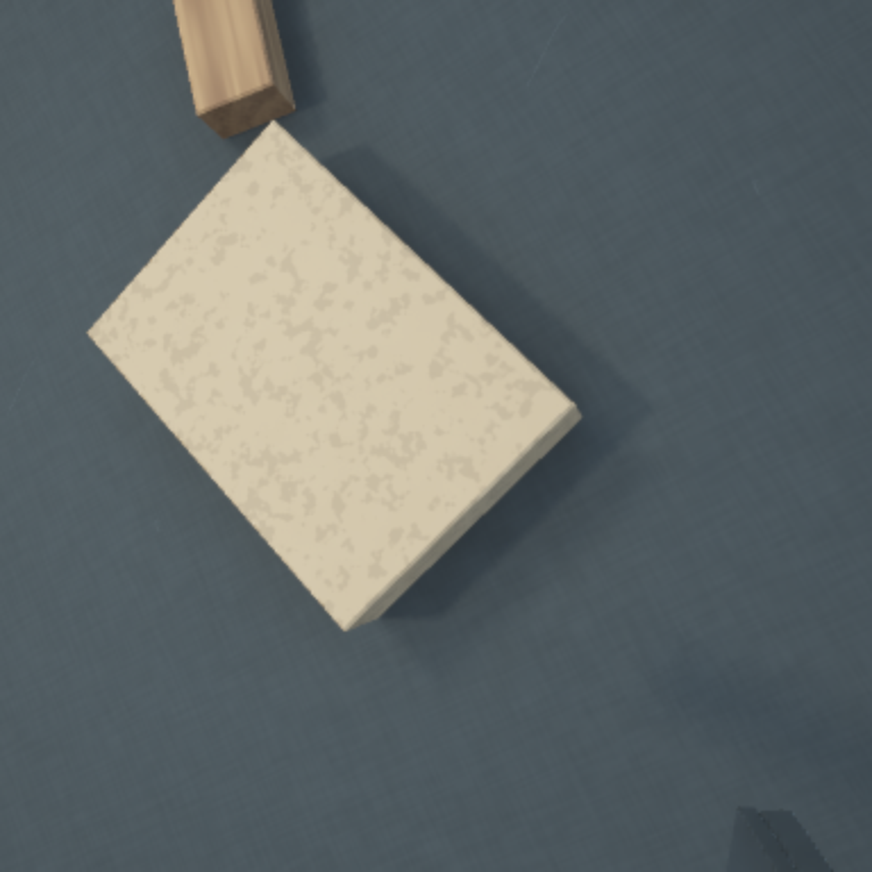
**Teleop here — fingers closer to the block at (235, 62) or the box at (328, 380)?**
The box

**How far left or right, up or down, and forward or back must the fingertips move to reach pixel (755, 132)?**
Right 10.0 cm; up 8.3 cm; forward 13.6 cm

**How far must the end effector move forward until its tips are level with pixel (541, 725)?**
Around 9.7 cm

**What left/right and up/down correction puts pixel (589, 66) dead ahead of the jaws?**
Right 6.4 cm; up 10.0 cm

